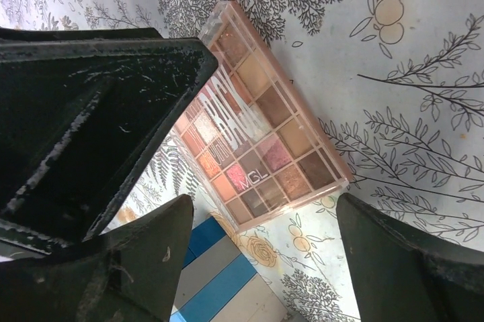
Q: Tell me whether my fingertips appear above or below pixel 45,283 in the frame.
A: above
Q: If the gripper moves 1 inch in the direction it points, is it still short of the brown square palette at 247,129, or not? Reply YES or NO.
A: YES
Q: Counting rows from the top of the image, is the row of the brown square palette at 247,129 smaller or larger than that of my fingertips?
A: smaller
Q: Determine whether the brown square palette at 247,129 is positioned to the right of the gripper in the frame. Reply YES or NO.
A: NO
